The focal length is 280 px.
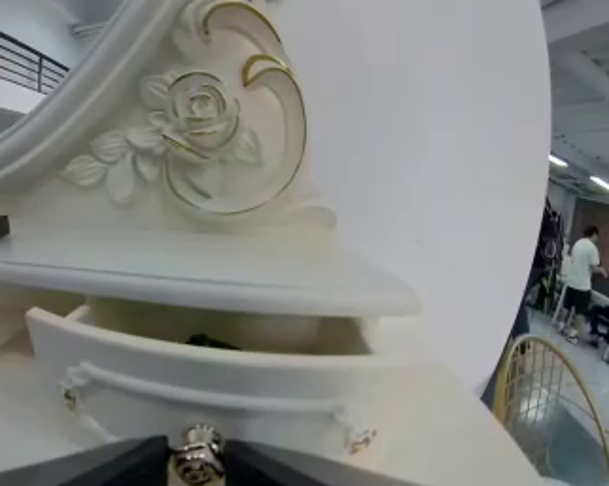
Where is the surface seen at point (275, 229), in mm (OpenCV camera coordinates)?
(-24, -11, 242)

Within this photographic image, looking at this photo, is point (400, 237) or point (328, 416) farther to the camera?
point (400, 237)

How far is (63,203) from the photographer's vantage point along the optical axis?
208 mm

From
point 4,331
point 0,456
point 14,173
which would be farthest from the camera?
point 14,173

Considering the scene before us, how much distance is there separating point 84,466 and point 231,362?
0.061 m

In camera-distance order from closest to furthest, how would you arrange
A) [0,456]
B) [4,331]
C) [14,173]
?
[0,456] → [4,331] → [14,173]

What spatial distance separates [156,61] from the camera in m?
0.204

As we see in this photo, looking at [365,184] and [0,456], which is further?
[365,184]

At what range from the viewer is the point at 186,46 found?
208 millimetres

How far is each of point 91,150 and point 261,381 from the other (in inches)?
9.61

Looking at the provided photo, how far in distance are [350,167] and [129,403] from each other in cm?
23.9

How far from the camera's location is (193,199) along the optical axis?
228mm

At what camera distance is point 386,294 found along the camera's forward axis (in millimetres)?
135

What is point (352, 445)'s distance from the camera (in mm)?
109

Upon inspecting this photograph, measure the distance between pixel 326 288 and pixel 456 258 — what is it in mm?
236

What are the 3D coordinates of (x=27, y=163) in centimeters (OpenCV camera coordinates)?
(-23.9, -9.0, 18.3)

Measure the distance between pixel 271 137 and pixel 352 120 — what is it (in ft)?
0.244

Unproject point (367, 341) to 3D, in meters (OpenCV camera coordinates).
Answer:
(0.033, 0.047, 0.140)

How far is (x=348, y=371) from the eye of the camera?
10.6 cm

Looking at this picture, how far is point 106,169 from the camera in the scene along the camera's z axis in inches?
8.36

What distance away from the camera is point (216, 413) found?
93mm

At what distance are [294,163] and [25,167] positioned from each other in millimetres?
243

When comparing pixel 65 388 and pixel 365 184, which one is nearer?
pixel 65 388
